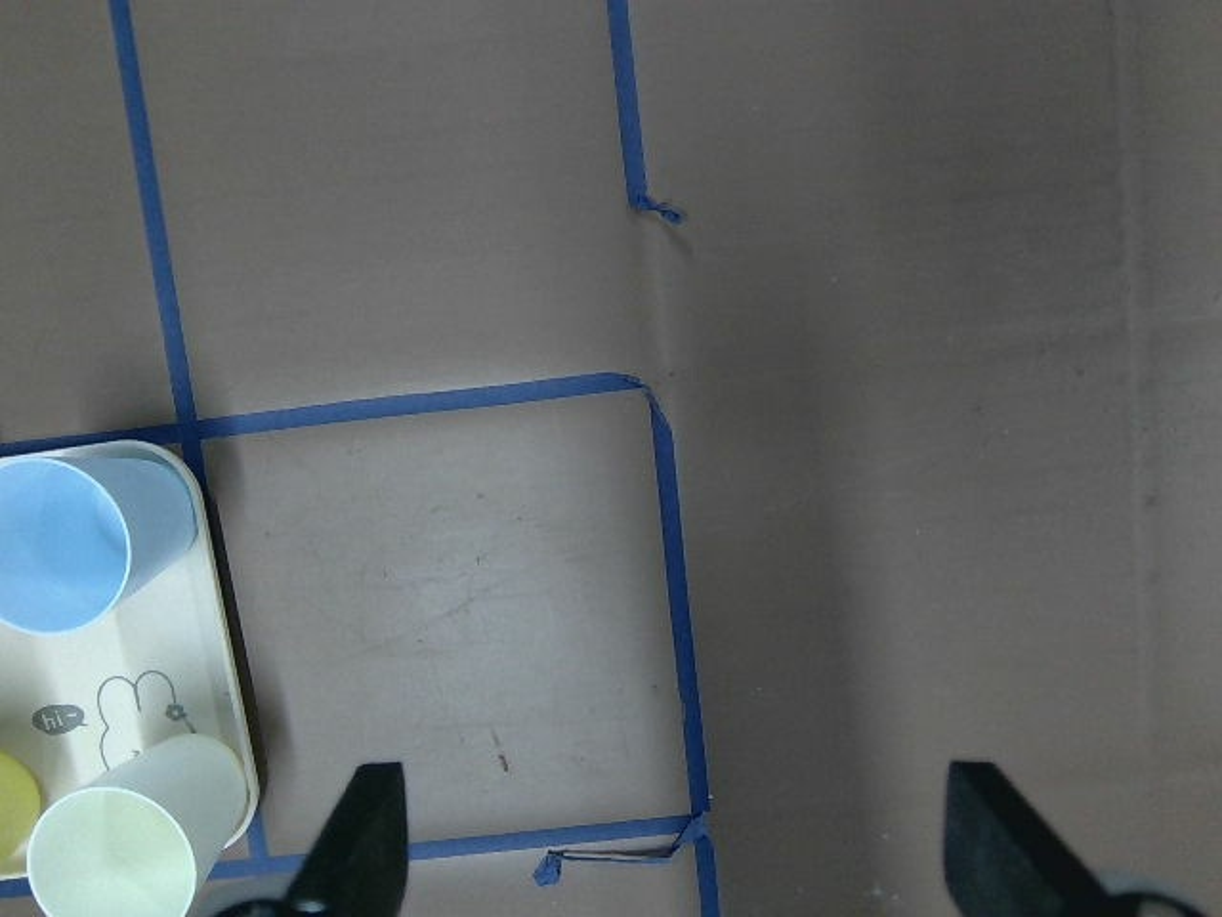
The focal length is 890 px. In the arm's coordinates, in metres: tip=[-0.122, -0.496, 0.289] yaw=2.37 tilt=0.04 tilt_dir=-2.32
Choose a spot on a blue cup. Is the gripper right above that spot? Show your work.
Blue cup: pixel (67, 543)
Going straight down, the gripper lands at: (645, 533)
Error right in the image ≈ -0.283 m
Error up in the image ≈ 0.005 m
Image right, in the arm's axes = (cos(yaw), sin(yaw)) = (cos(2.37), sin(2.37)) = (-0.717, 0.697)
Image up, in the arm's axes = (-sin(yaw), cos(yaw)) = (-0.697, -0.717)
Move = error right × image right + error up × image up = -0.283 × (-0.717, 0.697) + 0.005 × (-0.697, -0.717) = (0.199, -0.201) m
Goal = tip + move = (-0.122, -0.496) + (0.199, -0.201) = (0.077, -0.697) m
Distance to move = √(0.199² + (-0.201)²) = 0.283 m
Lined up (within 0.02 m)? 0.283 ≥ 0.02, so no
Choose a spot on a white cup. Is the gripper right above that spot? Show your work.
White cup: pixel (123, 851)
Going straight down, the gripper lands at: (645, 533)
Error right in the image ≈ -0.269 m
Error up in the image ≈ -0.153 m
Image right, in the arm's axes = (cos(yaw), sin(yaw)) = (cos(2.37), sin(2.37)) = (-0.717, 0.697)
Image up, in the arm's axes = (-sin(yaw), cos(yaw)) = (-0.697, -0.717)
Move = error right × image right + error up × image up = -0.269 × (-0.717, 0.697) + (-0.153) × (-0.697, -0.717) = (0.300, -0.078) m
Goal = tip + move = (-0.122, -0.496) + (0.300, -0.078) = (0.178, -0.574) m
Distance to move = √(0.300² + (-0.078)²) = 0.310 m
Lined up (within 0.02 m)? 0.310 ≥ 0.02, so no
